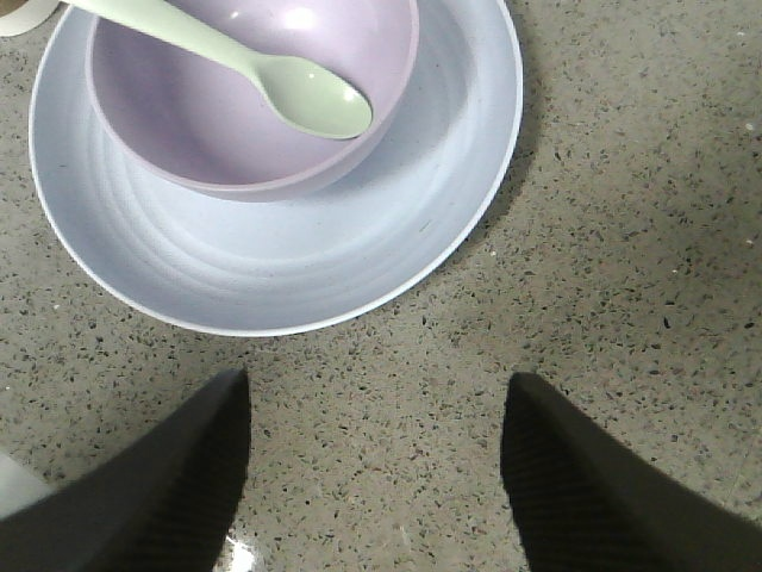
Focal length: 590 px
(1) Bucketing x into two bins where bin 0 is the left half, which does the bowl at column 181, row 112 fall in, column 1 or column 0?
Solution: column 0
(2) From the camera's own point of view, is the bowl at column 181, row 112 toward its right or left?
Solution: left
